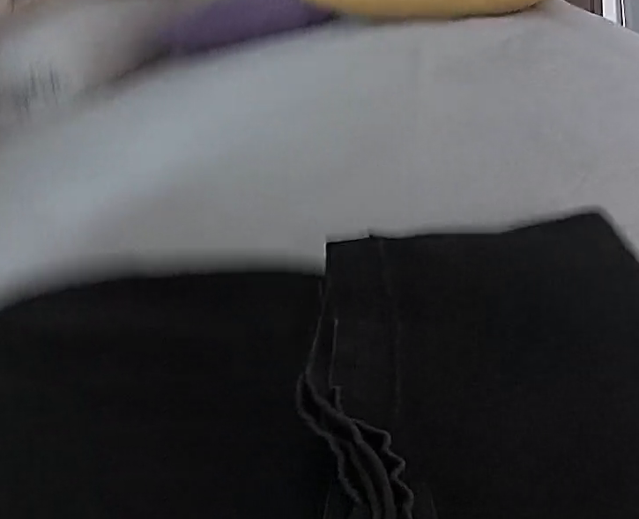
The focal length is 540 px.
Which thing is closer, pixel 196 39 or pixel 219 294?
pixel 219 294

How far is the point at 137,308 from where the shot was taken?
0.783 feet

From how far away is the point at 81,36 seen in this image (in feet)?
3.29

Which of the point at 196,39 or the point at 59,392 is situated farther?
the point at 196,39

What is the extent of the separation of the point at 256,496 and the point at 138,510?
4.1cm

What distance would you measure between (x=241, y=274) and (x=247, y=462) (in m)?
0.09

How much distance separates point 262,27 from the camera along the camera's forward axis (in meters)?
1.04

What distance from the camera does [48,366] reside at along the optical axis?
23.0cm

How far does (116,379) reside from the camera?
8.24 inches

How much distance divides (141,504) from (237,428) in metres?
0.04

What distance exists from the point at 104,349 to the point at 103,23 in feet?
3.47

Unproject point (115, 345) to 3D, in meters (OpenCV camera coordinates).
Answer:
(-0.089, 0.035, 0.224)

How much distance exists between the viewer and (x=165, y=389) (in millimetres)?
197

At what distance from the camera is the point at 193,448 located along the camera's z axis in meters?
0.17

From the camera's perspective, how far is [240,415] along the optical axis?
0.584ft

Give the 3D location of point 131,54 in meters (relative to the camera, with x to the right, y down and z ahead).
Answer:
(-0.420, -0.470, 1.114)

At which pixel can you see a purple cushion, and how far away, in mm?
(241, 15), 1044 mm

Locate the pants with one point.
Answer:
(550, 451)

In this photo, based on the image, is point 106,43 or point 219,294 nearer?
point 219,294
